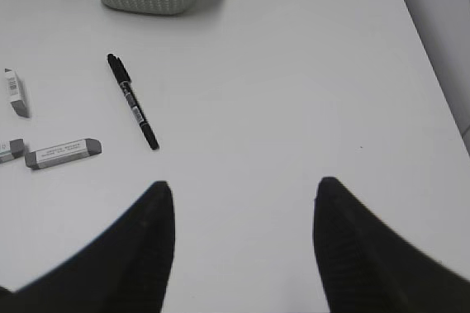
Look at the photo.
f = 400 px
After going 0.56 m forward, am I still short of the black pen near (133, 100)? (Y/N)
N
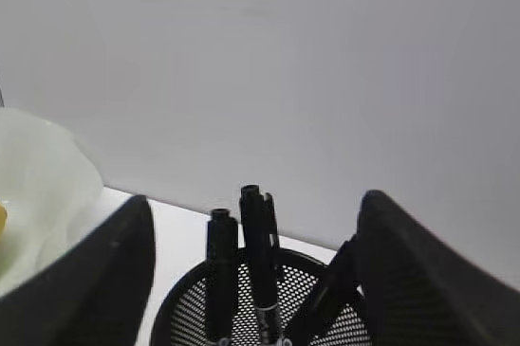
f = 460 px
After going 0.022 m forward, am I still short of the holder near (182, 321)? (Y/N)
Y
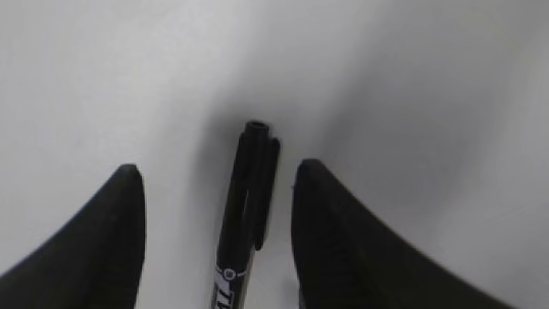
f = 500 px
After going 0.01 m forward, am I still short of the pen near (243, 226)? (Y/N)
Y
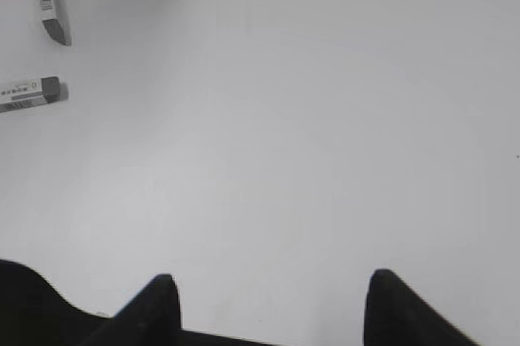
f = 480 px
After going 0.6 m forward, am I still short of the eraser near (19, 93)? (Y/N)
N
